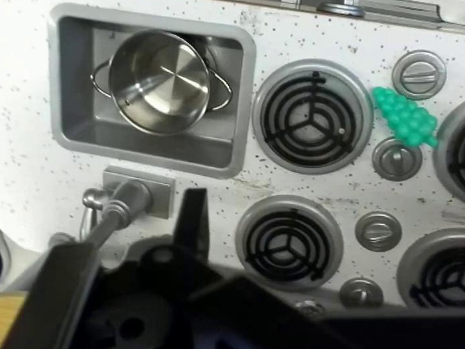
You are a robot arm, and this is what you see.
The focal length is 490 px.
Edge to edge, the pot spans 128 millimeters.
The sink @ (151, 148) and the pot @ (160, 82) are 86 millimeters apart.
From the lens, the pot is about 594 millimeters away.
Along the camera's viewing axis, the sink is 617 millimeters out.
